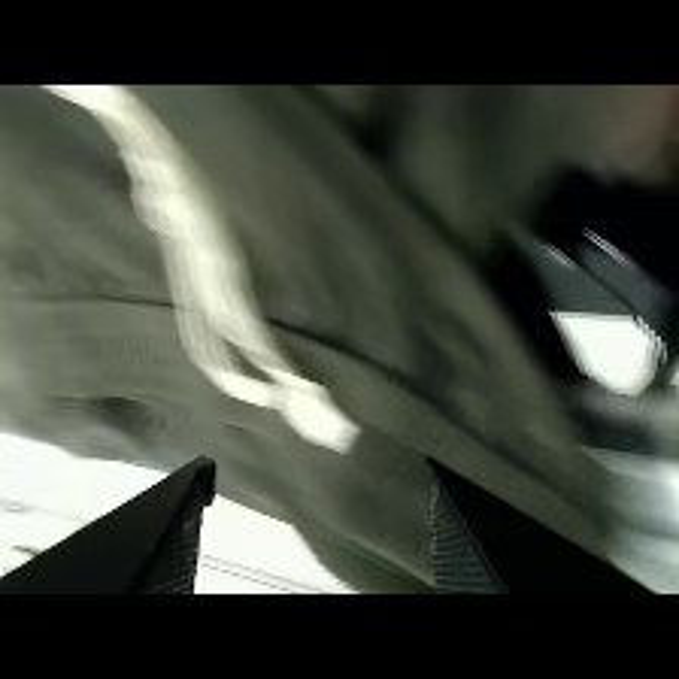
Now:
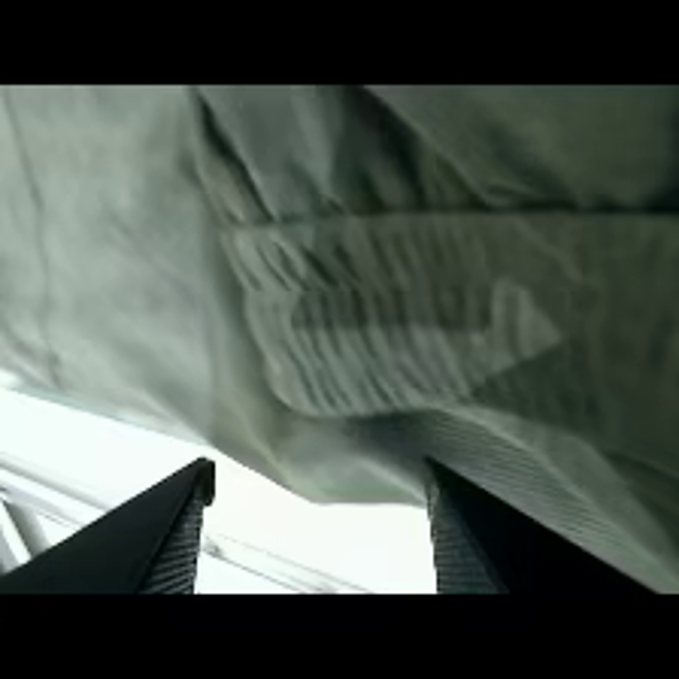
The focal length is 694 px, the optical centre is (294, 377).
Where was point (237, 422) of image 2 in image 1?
[31, 407]
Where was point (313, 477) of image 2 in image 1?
[74, 438]
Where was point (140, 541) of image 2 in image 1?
on the gripper
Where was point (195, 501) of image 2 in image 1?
on the gripper
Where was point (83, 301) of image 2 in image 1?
out of view
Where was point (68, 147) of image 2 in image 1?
out of view
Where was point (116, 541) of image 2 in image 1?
on the gripper
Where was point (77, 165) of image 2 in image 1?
out of view
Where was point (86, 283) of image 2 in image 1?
out of view
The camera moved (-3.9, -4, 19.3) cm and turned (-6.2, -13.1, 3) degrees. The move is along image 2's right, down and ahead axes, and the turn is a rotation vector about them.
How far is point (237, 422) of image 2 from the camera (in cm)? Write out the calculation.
In image 1: (31, 407)
Lens distortion: small
Without the rotation = (31, 407) rotated by (6.2, 13.1, -3) degrees = (201, 341)
Disparity in y = 341 - 422 = -81 px
Pixels from centre = 341 - 377 = -36 px
Depth = (focal length * move down - pixels from centre * move ahead) / disparity = (694 * (-4) - (-36) * 19.3) / (-81) = (-2776 - (-694.8)) / (-81) = -2081.2 / (-81) = 25.7 cm
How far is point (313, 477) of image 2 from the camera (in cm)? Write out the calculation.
In image 1: (74, 438)
Lens distortion: small
Without the rotation = (74, 438) rotated by (6.2, 13.1, -3) degrees = (241, 368)
Disparity in y = 368 - 477 = -109 px
Pixels from centre = 368 - 377 = -9 px
Depth = (focal length * move down - pixels from centre * move ahead) / disparity = (694 * (-4) - (-9) * 19.3) / (-109) = (-2776 - (-173.7)) / (-109) = -2602.3 / (-109) = 23.9 cm
